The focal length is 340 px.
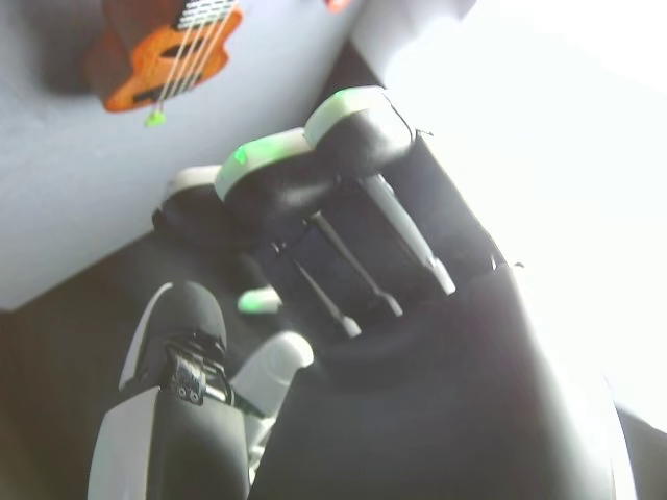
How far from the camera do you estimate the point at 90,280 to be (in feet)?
1.87

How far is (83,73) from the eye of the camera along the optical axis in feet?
0.90

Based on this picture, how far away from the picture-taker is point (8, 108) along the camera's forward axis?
25.2cm

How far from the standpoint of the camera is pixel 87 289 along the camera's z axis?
567mm

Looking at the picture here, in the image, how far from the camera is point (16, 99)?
0.25m

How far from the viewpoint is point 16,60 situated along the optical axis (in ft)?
0.75

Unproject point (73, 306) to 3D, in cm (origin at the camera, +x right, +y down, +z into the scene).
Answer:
(-46.2, 6.6, 55.4)

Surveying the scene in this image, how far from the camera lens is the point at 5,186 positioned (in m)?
0.31

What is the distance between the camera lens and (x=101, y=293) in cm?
57.4

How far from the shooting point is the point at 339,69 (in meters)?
0.58
